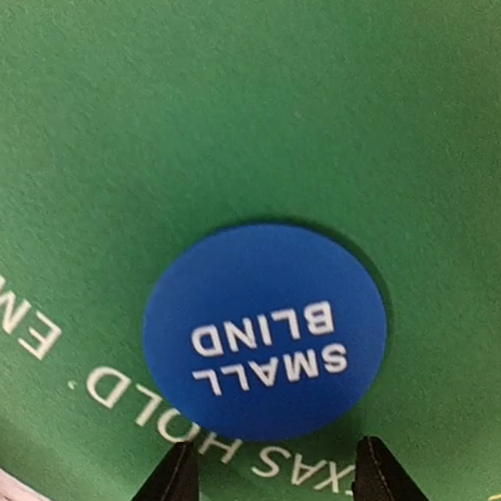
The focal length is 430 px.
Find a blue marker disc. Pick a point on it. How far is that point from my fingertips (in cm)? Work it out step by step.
Where the fingertips would meet: pixel (278, 462), depth ~ 9.4 cm
Blue marker disc: pixel (265, 320), depth ~ 8.2 cm
Forward = object depth - fingertip depth = 8.2 - 9.4 = -1.2 cm
Right of the fingertips ~ -0.3 cm
Down from the fingertips ~ -3.7 cm
Distance = sqrt(forward**2 + right**2 + down**2) = sqrt((-1.2)**2 + (-0.3)**2 + (-3.7)**2) = 3.9 cm
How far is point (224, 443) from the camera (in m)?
0.093
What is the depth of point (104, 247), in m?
0.079
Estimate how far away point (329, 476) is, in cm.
9.9
